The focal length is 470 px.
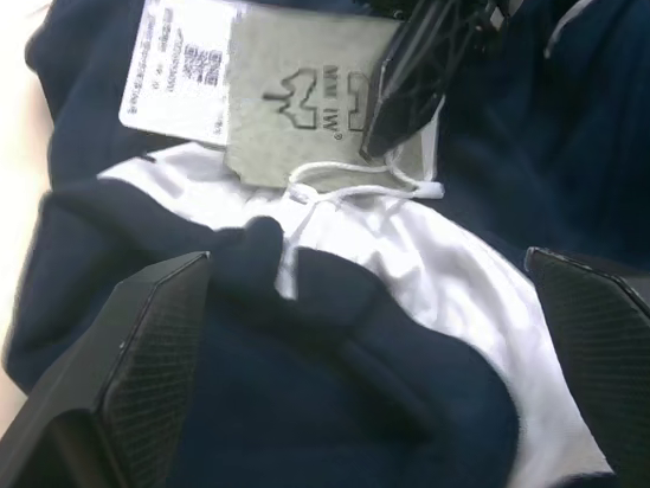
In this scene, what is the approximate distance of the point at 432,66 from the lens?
16.1cm

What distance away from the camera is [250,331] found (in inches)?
5.05

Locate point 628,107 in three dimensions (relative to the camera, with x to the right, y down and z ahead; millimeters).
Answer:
(116, -53, 178)

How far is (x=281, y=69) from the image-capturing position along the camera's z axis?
0.175 metres

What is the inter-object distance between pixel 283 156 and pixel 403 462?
0.335 feet

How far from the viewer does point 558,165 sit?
0.181 metres

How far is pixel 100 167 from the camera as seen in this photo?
159 millimetres

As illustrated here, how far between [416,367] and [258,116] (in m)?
0.105

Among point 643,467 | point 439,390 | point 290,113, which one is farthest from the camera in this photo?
point 290,113

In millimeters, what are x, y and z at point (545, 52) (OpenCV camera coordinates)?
(94, -82, 199)

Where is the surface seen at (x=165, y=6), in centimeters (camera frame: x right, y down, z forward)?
(-6.2, -9.2, 17.6)

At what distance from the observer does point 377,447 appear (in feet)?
0.401

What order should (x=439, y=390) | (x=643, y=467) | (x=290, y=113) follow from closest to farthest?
1. (x=643, y=467)
2. (x=439, y=390)
3. (x=290, y=113)

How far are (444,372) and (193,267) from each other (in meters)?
0.070

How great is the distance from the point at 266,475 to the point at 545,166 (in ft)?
0.488

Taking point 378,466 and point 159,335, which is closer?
point 159,335

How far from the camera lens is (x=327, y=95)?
17.1cm

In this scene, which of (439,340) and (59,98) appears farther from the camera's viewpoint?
(59,98)

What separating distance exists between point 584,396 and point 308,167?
10.7cm

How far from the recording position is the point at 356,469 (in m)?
0.119

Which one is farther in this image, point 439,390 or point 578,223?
point 578,223

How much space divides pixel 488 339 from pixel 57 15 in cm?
20.4

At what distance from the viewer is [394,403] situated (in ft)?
0.392
